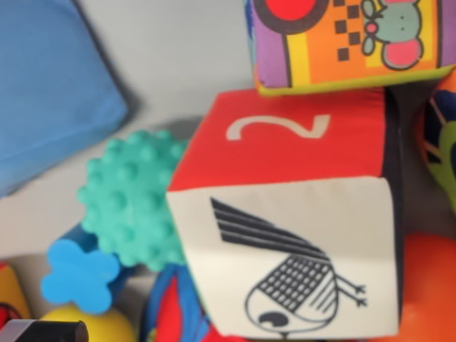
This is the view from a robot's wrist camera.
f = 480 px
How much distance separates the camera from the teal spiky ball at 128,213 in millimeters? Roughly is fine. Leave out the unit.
209
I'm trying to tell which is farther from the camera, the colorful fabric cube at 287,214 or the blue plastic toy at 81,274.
blue plastic toy
